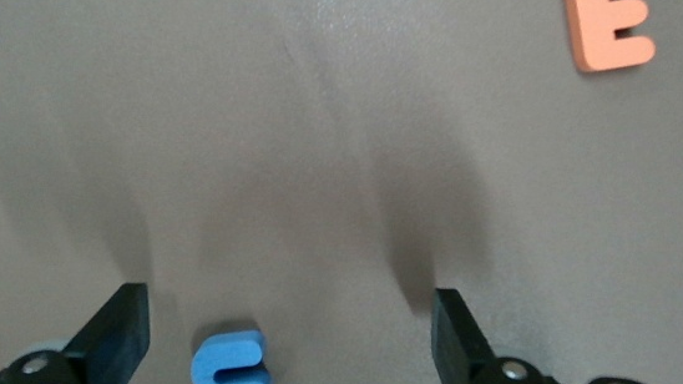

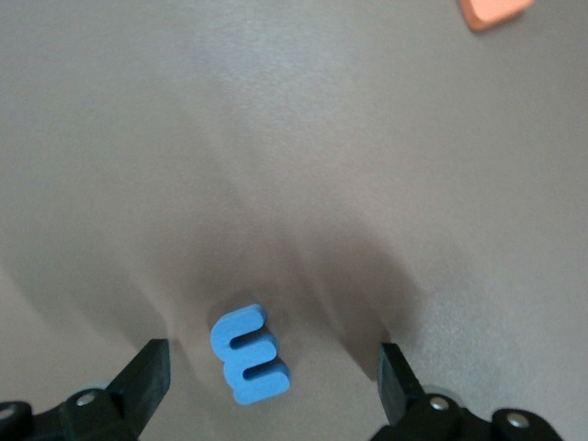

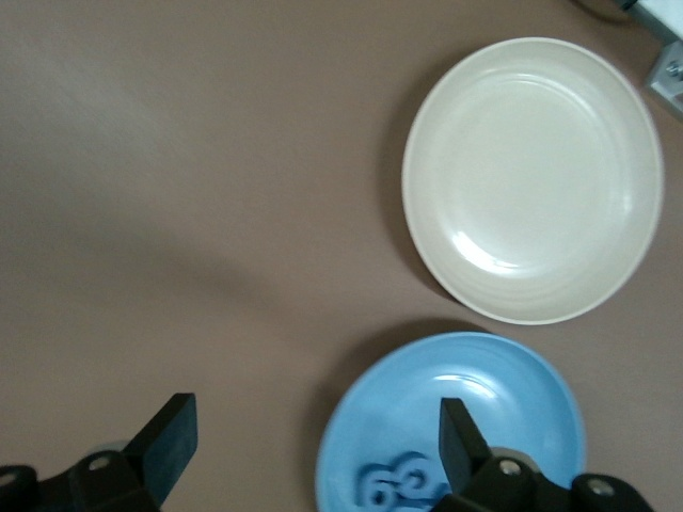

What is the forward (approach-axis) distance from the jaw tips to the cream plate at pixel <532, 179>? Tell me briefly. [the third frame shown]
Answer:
159 millimetres more.
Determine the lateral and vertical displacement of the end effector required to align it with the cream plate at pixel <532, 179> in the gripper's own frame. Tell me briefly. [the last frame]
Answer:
I'd say 153 millimetres to the right and 110 millimetres up.
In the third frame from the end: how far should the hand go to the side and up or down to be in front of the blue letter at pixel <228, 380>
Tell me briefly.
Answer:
20 millimetres to the left and 19 millimetres down, roughly.
